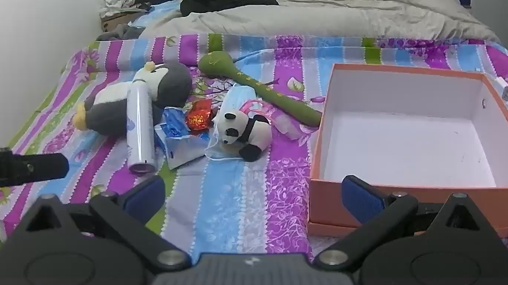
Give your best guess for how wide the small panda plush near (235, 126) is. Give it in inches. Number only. 4.0
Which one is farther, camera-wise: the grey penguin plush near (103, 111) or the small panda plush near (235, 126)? grey penguin plush
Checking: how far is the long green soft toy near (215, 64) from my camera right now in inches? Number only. 30.1
